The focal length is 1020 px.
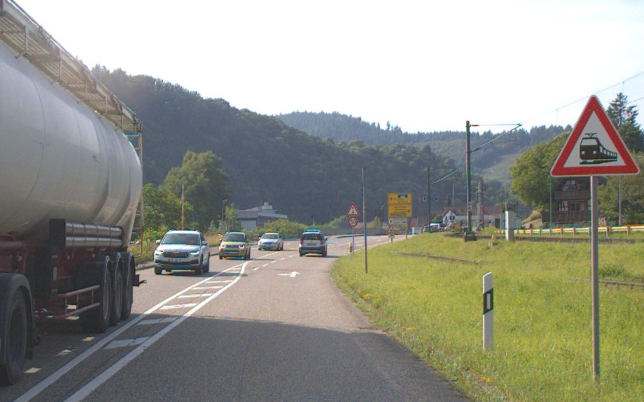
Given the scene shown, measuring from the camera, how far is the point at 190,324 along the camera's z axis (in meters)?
17.4

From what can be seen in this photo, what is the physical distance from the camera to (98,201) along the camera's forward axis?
1607 cm

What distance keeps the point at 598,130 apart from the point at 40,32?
21.0 feet

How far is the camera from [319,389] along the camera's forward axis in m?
10.2

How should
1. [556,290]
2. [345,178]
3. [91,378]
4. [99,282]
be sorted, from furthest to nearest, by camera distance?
[345,178], [556,290], [99,282], [91,378]

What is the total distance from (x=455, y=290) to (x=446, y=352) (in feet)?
32.9

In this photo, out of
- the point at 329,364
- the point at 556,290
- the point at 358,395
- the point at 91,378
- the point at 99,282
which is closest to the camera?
the point at 358,395

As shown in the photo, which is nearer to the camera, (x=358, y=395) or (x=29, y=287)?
(x=358, y=395)

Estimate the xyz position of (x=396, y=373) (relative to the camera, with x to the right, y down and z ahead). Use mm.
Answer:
(839, 1864, 11528)

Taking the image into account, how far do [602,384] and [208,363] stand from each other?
4.78 meters

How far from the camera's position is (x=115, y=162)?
663 inches

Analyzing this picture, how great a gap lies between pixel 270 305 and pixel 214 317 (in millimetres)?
3474

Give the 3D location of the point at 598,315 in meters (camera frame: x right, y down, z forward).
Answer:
(4.30, 1.72, 16.06)

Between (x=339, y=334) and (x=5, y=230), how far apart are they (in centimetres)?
637

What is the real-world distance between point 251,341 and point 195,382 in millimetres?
4296

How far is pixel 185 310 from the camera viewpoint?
20311 mm

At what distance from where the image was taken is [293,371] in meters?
11.6

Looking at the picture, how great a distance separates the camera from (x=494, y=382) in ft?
32.7

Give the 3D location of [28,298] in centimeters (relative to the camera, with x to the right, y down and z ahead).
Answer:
(-318, 101, 1088)

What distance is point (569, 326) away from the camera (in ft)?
51.9

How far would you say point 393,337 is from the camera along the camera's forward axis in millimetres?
15664

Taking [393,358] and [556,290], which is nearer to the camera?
[393,358]
